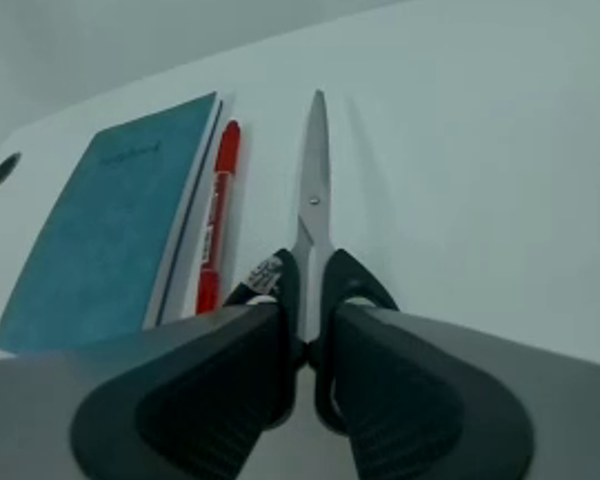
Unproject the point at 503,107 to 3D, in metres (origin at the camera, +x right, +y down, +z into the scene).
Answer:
(0.119, -0.070, 0.165)

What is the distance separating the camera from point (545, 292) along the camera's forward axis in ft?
0.396

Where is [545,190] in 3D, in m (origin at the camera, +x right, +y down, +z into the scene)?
(0.115, -0.017, 0.137)

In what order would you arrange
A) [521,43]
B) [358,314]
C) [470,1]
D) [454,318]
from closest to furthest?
1. [358,314]
2. [454,318]
3. [521,43]
4. [470,1]

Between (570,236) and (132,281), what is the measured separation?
21.5cm

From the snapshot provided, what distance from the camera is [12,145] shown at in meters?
0.419

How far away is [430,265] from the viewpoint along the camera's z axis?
0.144 meters

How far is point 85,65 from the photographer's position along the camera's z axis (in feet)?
1.850

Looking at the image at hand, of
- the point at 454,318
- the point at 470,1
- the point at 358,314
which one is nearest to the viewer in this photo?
the point at 358,314

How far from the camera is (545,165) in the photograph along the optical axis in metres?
0.142

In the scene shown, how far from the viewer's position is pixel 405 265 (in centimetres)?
14.8

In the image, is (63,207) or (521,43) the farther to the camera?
(63,207)

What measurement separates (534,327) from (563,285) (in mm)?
21

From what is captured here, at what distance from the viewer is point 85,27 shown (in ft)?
1.589

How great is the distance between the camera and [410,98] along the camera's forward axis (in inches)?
7.61

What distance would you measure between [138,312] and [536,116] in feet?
0.777

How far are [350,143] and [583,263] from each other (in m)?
0.135

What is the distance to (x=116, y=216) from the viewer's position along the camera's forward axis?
21.4cm

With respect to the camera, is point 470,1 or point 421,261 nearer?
point 421,261

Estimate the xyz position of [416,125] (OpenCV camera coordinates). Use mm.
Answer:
(69, -64, 182)

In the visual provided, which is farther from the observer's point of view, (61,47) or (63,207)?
(61,47)

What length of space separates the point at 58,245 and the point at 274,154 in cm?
17.4

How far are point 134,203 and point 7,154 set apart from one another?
396 millimetres
